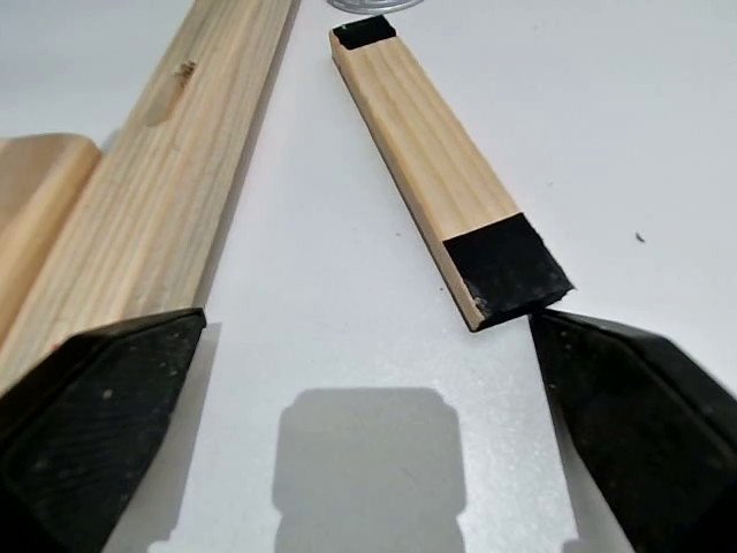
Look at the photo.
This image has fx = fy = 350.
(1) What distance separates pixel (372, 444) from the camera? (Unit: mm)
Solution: About 91 mm from the camera.
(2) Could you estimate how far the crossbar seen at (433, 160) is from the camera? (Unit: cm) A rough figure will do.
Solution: Close to 12 cm.
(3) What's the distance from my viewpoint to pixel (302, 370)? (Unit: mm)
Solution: Its depth is about 101 mm.
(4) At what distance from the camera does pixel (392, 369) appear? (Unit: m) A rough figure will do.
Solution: About 0.10 m.
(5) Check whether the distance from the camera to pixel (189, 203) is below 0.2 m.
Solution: yes
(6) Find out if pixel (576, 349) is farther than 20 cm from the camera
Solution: no
